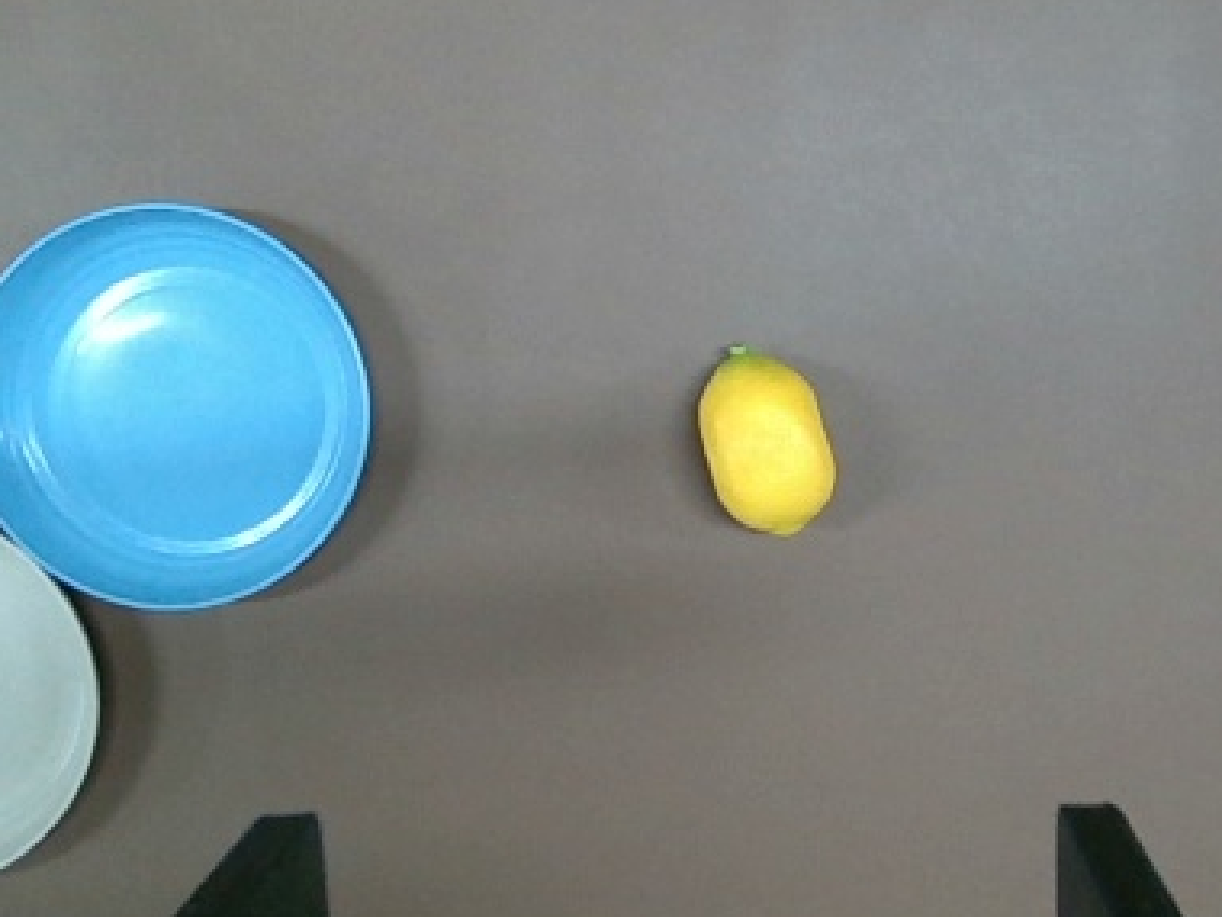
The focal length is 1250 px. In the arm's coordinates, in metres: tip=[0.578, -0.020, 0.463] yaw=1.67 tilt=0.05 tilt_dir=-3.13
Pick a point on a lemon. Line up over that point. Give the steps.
Lemon: pixel (757, 407)
Spot straight below the gripper: (740, 442)
Gap right in the picture ≈ 0.008 m
Gap up in the picture ≈ 0.016 m
Picture right, in the arm's axes = (cos(yaw), sin(yaw)) = (cos(1.67), sin(1.67)) = (-0.099, 0.995)
Picture up, in the arm's axes = (-sin(yaw), cos(yaw)) = (-0.995, -0.099)
Move = gap right × picture right + gap up × picture up = 0.008 × (-0.099, 0.995) + 0.016 × (-0.995, -0.099) = (-0.017, 0.006) m
New position = tip + move = (0.578, -0.020) + (-0.017, 0.006) = (0.561, -0.014) m
Length of the move = √((-0.017)² + 0.006²) = 0.018 m
Already lined up (within 0.02 m)? 0.018 < 0.02, so yes
